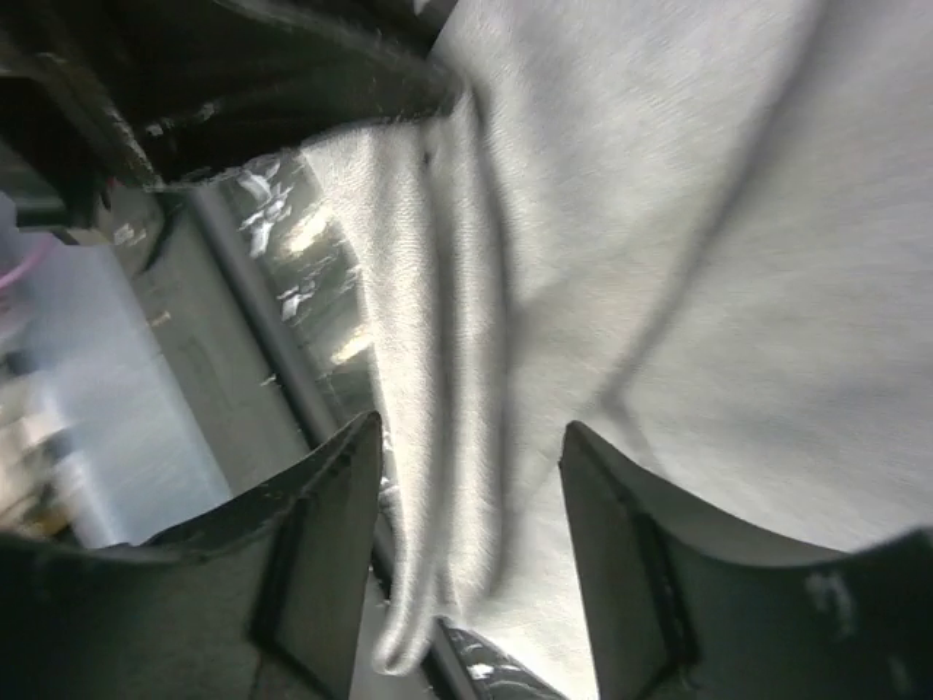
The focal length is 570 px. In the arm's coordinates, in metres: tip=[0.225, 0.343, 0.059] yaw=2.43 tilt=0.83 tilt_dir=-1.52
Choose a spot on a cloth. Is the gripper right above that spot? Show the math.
Cloth: pixel (656, 239)
Spot straight below the gripper: (550, 382)
Offset right in the image: about 0.030 m
Offset up in the image: about 0.047 m
Image right, in the arm's axes = (cos(yaw), sin(yaw)) = (cos(2.43), sin(2.43)) = (-0.757, 0.653)
Image up, in the arm's axes = (-sin(yaw), cos(yaw)) = (-0.653, -0.757)
Move = offset right * image right + offset up * image up = 0.030 * (-0.757, 0.653) + 0.047 * (-0.653, -0.757) = (-0.053, -0.016) m
Target = tip + move = (0.225, 0.343) + (-0.053, -0.016) = (0.172, 0.327) m
Distance to move = sqrt((-0.053)^2 + (-0.016)^2) = 0.055 m
Lined up (within 0.02 m)? 0.055 >= 0.02, so no
